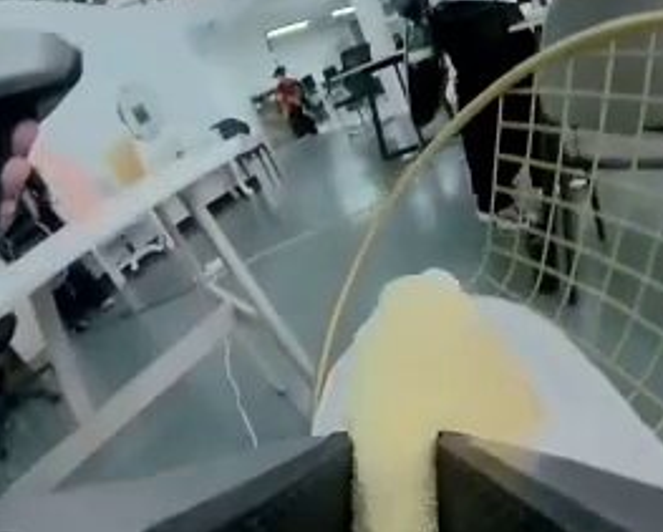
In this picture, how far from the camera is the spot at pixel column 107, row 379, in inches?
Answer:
75.5 inches
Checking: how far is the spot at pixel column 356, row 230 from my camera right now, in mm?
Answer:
2088 millimetres
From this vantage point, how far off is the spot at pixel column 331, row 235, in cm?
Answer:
218.8 centimetres
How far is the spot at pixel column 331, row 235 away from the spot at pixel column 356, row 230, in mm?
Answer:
173 millimetres
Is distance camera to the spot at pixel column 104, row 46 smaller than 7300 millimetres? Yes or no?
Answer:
Yes
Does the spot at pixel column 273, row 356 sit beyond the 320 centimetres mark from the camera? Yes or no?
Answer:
No
